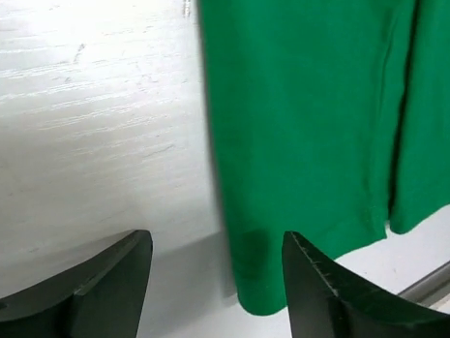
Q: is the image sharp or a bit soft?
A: It's a bit soft, with little fine detail in the cloth.
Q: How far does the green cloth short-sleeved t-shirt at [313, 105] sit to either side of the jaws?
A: right: 1.7 in
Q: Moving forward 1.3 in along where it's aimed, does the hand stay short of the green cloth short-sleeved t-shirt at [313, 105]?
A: yes
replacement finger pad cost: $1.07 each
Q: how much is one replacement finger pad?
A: $1.07
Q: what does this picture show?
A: A piece of green fabric lying on a whitish surface, with two dark gripper fingers at the bottom of the frame.
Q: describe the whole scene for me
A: Green cloth covers much of the upper right, with a fold or gap running down it near the right side. It lies on a pale, scuffed surface that has a wood-like grain on the left. Two black gripper fingers reach in from the bottom corners, and a grey metallic-looking strip shows at the lower right.
